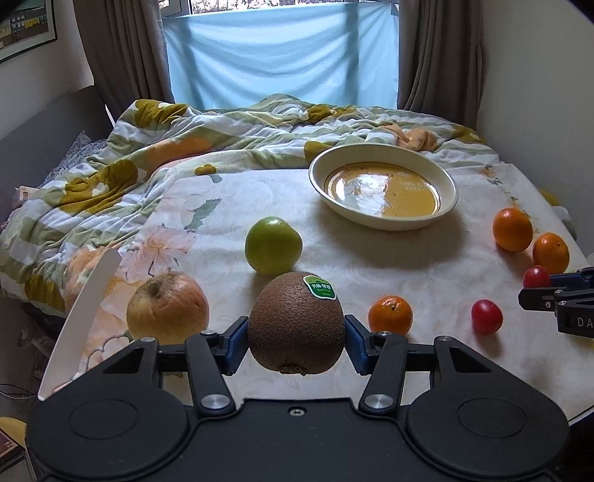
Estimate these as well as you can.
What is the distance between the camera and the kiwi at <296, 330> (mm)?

Roughly 111 millimeters

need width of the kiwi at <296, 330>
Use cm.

Roughly 4.2 centimeters

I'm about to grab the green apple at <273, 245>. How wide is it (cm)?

Roughly 5.1 centimeters

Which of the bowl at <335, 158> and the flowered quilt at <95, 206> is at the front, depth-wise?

The bowl

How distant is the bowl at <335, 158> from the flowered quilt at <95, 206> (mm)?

Roughly 792 millimeters

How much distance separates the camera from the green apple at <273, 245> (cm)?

Roughly 24.5 centimeters

